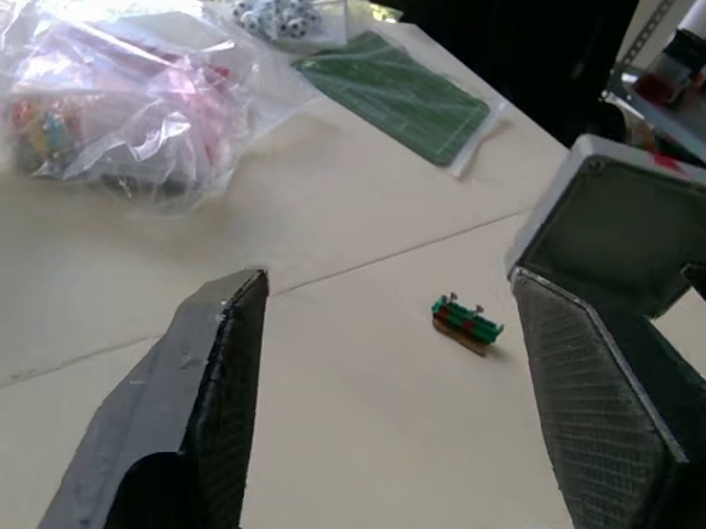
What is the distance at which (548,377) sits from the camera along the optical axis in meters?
0.089

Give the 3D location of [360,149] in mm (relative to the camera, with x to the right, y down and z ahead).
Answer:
(6, -104, 501)

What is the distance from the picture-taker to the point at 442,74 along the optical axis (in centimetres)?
74.9

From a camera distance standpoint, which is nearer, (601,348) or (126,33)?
(601,348)

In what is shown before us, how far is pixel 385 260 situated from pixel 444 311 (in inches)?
2.23

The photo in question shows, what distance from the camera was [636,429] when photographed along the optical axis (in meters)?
0.063

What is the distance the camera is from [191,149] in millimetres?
339

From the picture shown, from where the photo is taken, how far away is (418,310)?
0.378 metres

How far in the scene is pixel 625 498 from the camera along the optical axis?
2.54 inches

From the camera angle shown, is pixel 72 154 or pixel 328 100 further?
pixel 328 100

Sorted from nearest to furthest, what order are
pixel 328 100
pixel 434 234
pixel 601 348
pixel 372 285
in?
pixel 601 348 < pixel 372 285 < pixel 434 234 < pixel 328 100

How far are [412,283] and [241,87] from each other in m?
0.220

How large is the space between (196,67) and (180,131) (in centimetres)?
9.6

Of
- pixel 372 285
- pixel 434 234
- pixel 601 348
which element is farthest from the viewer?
pixel 434 234

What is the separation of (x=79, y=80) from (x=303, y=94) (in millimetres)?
239

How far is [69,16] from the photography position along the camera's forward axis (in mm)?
366

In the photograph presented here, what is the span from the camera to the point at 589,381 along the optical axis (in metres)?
0.074

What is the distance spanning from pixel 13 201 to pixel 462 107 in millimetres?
528

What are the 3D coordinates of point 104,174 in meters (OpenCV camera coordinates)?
(-0.146, -0.053, 0.323)

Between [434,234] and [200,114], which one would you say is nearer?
[200,114]

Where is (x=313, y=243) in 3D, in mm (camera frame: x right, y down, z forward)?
(-28, -15, 384)

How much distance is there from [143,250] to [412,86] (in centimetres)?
45.4

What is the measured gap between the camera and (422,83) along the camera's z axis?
0.688 metres
